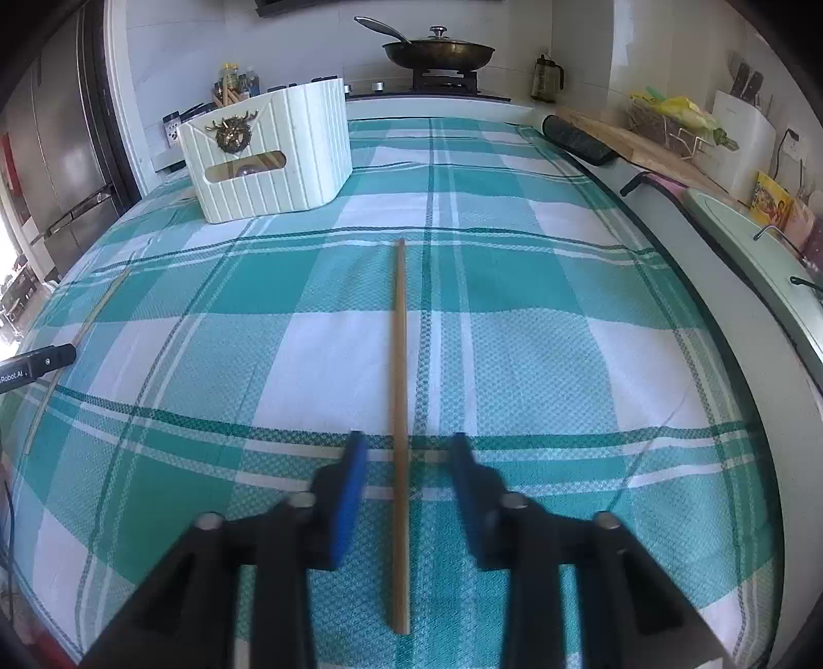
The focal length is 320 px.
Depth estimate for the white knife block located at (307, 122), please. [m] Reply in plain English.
Looking through the camera, the white knife block located at (307, 122) is about 0.206 m away.
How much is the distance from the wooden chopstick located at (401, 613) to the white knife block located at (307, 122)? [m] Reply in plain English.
In the real scene, the wooden chopstick located at (401, 613) and the white knife block located at (307, 122) are separated by 0.326 m, point to point.
